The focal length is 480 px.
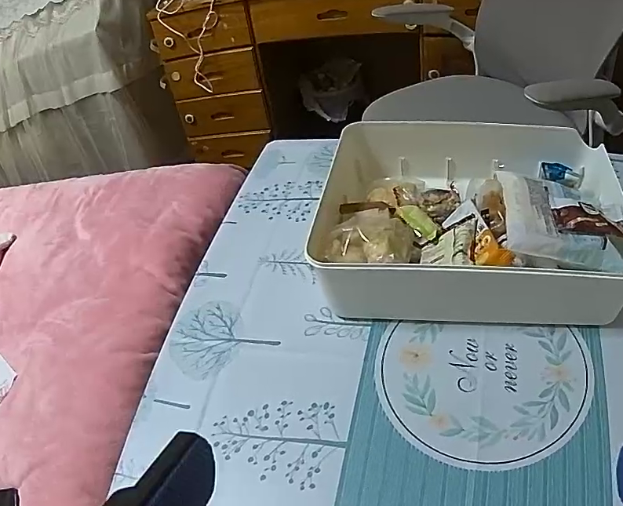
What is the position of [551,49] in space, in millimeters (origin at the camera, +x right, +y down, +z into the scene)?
(504, -468, 917)

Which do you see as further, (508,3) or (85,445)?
(508,3)

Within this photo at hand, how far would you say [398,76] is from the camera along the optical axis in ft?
5.827

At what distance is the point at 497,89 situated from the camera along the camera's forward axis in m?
1.127

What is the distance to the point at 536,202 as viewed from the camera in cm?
44.0

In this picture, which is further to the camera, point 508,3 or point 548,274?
point 508,3

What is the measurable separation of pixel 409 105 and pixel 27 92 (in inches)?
52.54

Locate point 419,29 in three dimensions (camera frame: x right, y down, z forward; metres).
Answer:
(0.275, -0.636, 1.245)

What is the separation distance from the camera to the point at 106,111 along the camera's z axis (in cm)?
149.0

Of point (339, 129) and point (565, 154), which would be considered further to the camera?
point (339, 129)

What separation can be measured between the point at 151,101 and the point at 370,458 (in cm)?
151.1

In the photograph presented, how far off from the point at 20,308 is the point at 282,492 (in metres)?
0.690

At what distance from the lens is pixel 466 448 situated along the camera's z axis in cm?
36.6

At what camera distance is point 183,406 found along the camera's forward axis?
17.71 inches

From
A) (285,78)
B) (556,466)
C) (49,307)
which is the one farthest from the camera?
(285,78)

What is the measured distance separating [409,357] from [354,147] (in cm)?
27.6

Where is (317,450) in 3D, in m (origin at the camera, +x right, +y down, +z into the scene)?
(0.001, 0.168, 0.392)

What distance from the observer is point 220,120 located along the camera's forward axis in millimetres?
1582

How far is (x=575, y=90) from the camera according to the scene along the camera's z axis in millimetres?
707

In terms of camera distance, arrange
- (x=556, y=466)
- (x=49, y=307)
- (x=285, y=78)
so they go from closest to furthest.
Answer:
(x=556, y=466)
(x=49, y=307)
(x=285, y=78)

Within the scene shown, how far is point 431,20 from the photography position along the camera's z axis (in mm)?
1125

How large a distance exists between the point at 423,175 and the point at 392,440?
13.86 inches

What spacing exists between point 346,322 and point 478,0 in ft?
3.496
